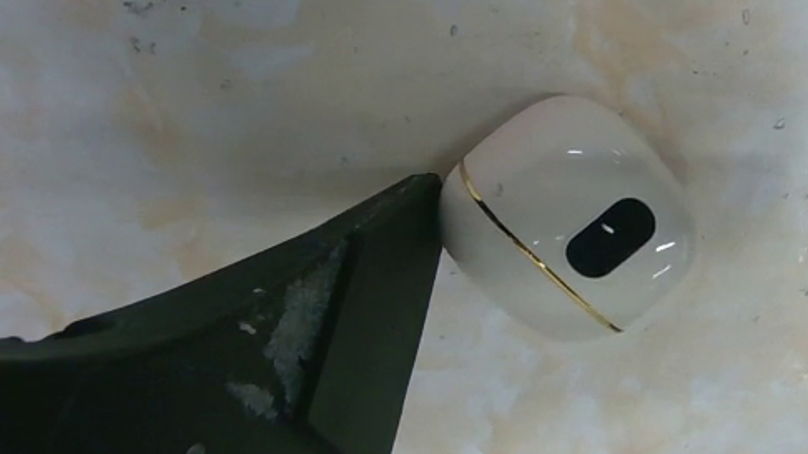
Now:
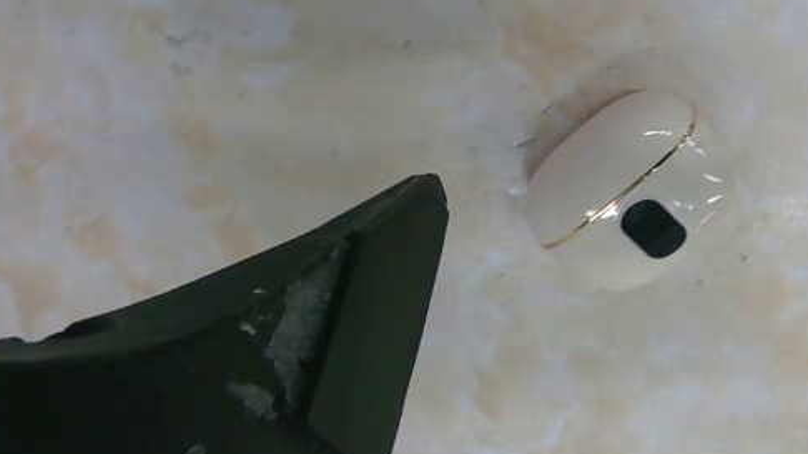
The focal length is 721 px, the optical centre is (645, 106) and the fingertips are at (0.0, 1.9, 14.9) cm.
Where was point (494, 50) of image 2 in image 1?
[561, 44]
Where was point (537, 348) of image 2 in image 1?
[566, 390]
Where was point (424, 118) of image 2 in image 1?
[461, 123]
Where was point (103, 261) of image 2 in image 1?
[14, 292]
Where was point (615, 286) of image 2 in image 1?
[662, 325]
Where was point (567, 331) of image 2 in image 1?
[602, 372]
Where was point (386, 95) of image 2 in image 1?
[417, 93]
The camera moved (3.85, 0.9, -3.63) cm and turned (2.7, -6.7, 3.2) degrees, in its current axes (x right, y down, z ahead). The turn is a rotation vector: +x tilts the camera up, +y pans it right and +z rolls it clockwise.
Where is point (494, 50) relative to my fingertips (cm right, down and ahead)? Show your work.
Match in image 1: (561, 44)
Lens distortion: small
Corrected for the turn = (561, 44) rotated by (-2.7, 6.7, -3.2) degrees = (643, 81)
Disparity in x = 643 - 494 = 149 px
Pixels from centre = 643 - 645 = -2 px
Depth = (focal length * move right - pixels from centre * move ahead) / disparity = (721 * 3.85 - (-2) * (-3.63)) / 149 = (2775.85 - 7.26) / 149 = 2768.59 / 149 = 18.6 cm
Right of the camera = (x - centre x) * depth / focal length = (494 - 645) * 18.6 / 721 = -3.9 cm
Down from the camera = (y - centre y) * depth / focal length = (50 - 106) * 18.6 / 721 = -1.4 cm
From the fingertips = (right, down, depth) - fingertips = (-3.9, -1.4, 18.6) - (0.0, 1.9, 14.9) = (-3.9, -3.3, 3.7) cm
Is that point where the fingertips would close? no
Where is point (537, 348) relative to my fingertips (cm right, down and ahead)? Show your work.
Match in image 1: (566, 390)
Lens distortion: small
Corrected for the turn = (566, 390) rotated by (-2.7, 6.7, -3.2) degrees = (667, 430)
Disparity in x = 667 - 537 = 130 px
Pixels from centre = 667 - 645 = 22 px
Depth = (focal length * move right - pixels from centre * move ahead) / disparity = (721 * 3.85 - 22 * (-3.63)) / 130 = (2775.85 - (-79.86)) / 130 = 2855.71 / 130 = 22.0 cm
Right of the camera = (x - centre x) * depth / focal length = (537 - 645) * 22.0 / 721 = -3.3 cm
Down from the camera = (y - centre y) * depth / focal length = (348 - 106) * 22.0 / 721 = 7.4 cm
From the fingertips = (right, down, depth) - fingertips = (-3.3, 7.4, 22.0) - (0.0, 1.9, 14.9) = (-3.3, 5.5, 7.1) cm
Is that point where the fingertips would close? no
